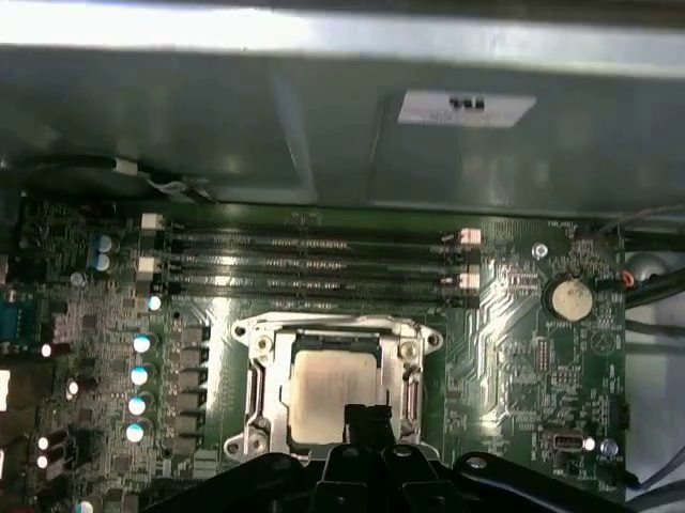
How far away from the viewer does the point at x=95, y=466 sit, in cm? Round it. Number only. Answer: 20
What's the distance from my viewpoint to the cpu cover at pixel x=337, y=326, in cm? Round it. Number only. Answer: 20
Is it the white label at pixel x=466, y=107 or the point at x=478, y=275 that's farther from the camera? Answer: point at x=478, y=275
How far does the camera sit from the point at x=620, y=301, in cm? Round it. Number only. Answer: 21
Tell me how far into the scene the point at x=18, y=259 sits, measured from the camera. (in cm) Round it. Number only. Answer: 19
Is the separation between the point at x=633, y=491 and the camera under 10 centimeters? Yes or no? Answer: no
